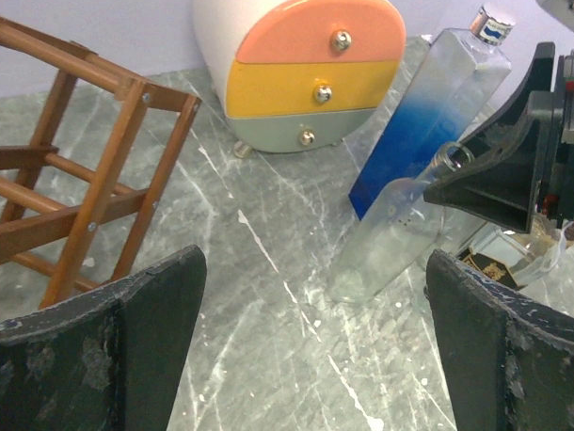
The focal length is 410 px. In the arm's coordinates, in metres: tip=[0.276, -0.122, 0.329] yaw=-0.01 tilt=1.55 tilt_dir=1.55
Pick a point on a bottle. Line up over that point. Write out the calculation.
Bottle: at (463, 71)
Going straight down, the gripper lands at: (231, 417)
Offset right in the picture ≈ 0.148 m
Offset up in the picture ≈ 0.252 m
Picture right, in the arm's axes = (cos(yaw), sin(yaw)) = (cos(-0.01), sin(-0.01)) = (1.000, -0.010)
Picture up, in the arm's axes = (-sin(yaw), cos(yaw)) = (0.010, 1.000)
Move = offset right * picture right + offset up * picture up = 0.148 * (1.000, -0.010) + 0.252 * (0.010, 1.000) = (0.151, 0.251) m
Goal = tip + move = (0.276, -0.122) + (0.151, 0.251) = (0.427, 0.129) m
Length of the move = sqrt(0.151^2 + 0.251^2) = 0.293 m
Lined up already (within 0.02 m)? 0.293 >= 0.02, so no
